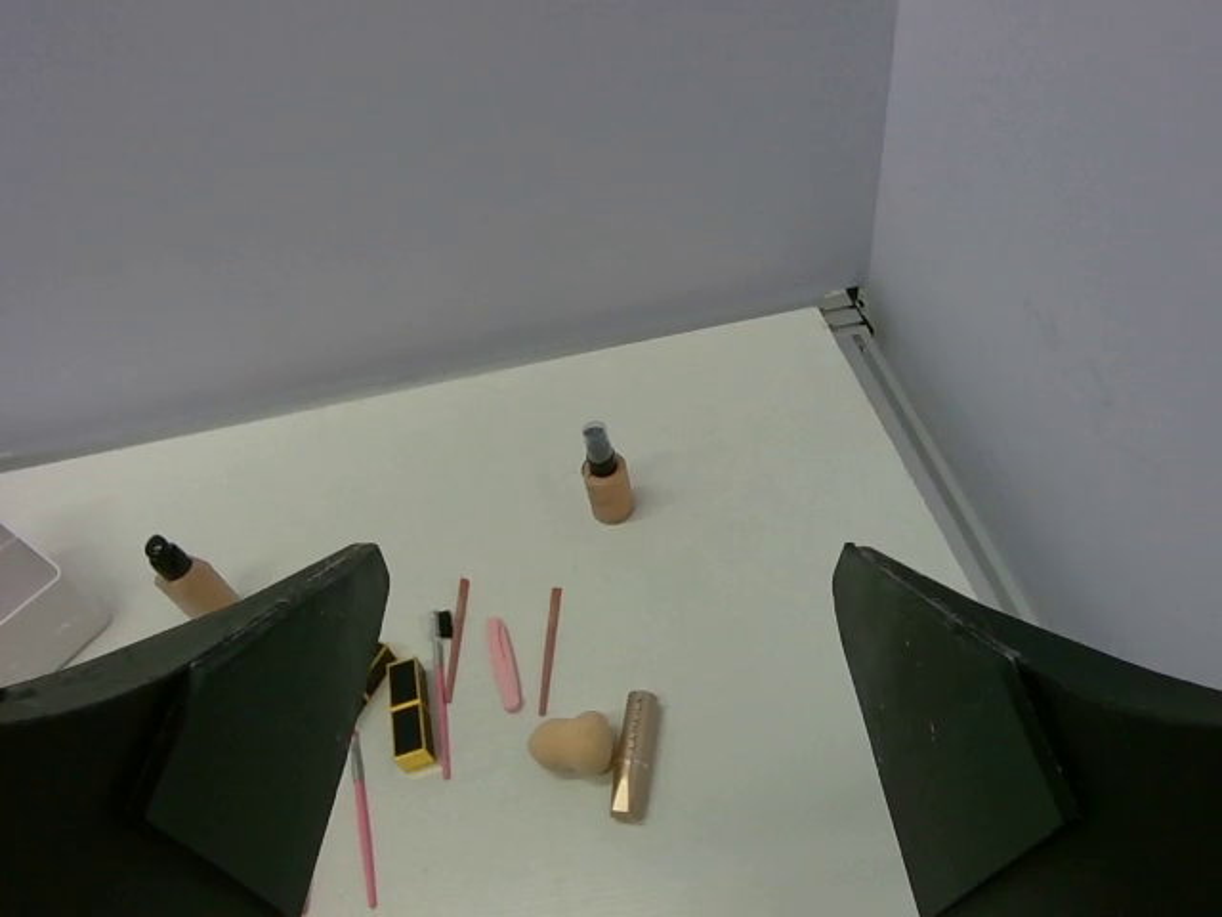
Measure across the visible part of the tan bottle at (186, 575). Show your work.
Actual size: about 3.6 cm
Opposite edges: (167, 595), (202, 560)
Size in the image = sqrt((202 - 167)^2 + (595 - 560)^2) = 49 px
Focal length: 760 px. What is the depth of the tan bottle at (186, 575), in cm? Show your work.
Distance = focal length * actual size / size in the image = 760 * 3.6 / 49 = 55.8 cm
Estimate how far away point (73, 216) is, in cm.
65.1
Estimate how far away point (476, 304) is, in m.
0.773
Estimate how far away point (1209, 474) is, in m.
0.382
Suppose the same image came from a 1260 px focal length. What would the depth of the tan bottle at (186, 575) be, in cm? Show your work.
Distance = focal length * actual size / size in the image = 1260 * 3.6 / 49 = 92.6 cm
